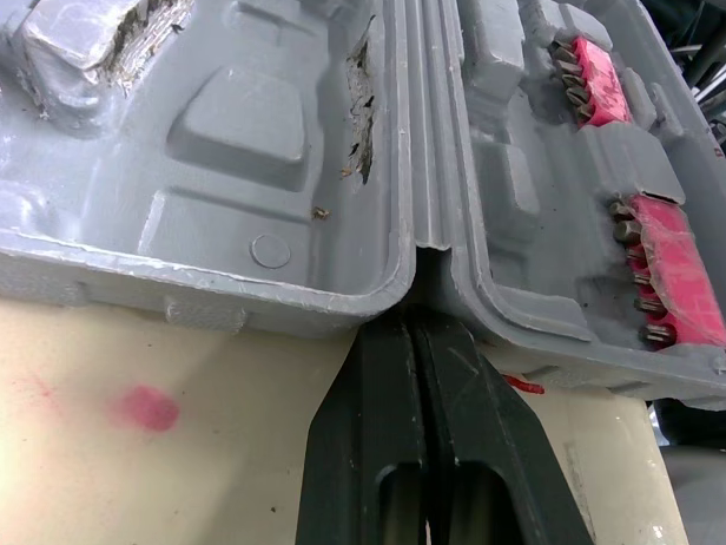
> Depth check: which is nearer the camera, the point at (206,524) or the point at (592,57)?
the point at (206,524)
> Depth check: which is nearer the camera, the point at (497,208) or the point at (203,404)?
the point at (203,404)
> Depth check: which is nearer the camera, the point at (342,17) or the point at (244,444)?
the point at (244,444)
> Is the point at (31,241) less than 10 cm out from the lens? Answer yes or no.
yes
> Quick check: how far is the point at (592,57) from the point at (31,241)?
17.1 cm
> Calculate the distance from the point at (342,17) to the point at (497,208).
7.4 cm
